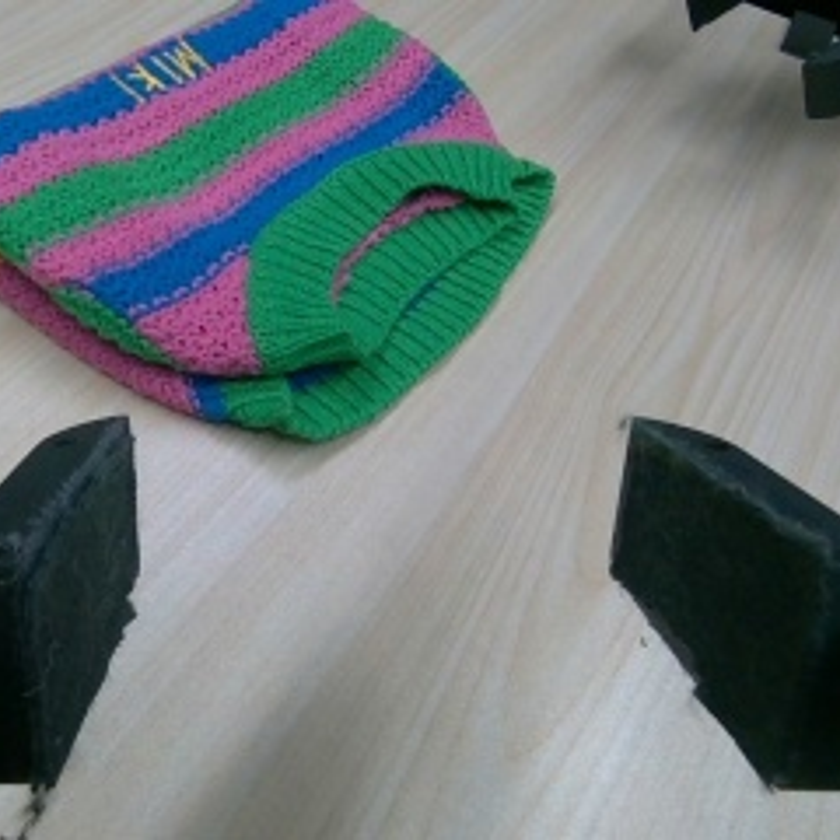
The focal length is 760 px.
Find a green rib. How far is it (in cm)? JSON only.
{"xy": [106, 187], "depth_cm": 19.6}
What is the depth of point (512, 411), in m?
0.201
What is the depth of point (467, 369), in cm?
20.8
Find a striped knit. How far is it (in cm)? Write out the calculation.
Pixel: (253, 211)
Endpoints: (90, 78), (444, 352)
Apparent span = √((444 - 90)² + (352 - 78)²) = 448 px
Physical span ≈ 12.8 cm
Depth = focal length · physical span / apparent span = 760 · 12.8 / 448 = 21.7 cm
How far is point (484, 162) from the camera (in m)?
0.239
